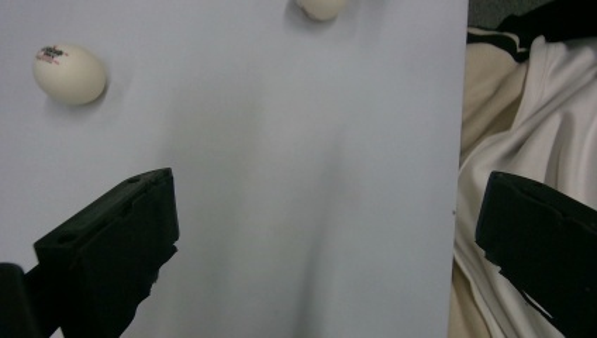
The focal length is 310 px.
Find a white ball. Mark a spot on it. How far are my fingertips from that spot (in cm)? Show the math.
Where the fingertips would meet: pixel (326, 186), depth ≈ 11.2 cm
White ball: pixel (69, 72), depth ≈ 19.2 cm
Ahead = object depth - fingertip depth = 19.2 - 11.2 = 8.0 cm
Right of the fingertips ≈ -15.5 cm
Down from the fingertips ≈ -6.8 cm
Distance = √(ahead² + right² + down²) = √(8.0² + (-15.5)² + (-6.8)²) = 18.7 cm
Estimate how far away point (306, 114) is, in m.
0.224
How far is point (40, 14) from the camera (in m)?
0.241
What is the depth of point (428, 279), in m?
0.198
